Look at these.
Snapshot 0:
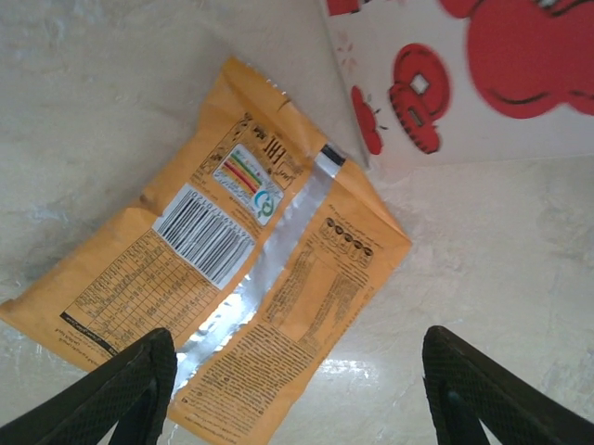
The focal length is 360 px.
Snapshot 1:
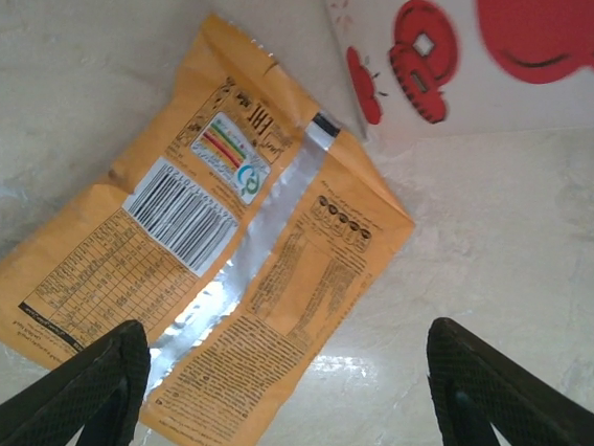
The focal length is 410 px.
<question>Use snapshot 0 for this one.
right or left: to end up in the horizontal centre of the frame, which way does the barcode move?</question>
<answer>right</answer>
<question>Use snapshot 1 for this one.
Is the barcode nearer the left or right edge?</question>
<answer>left</answer>
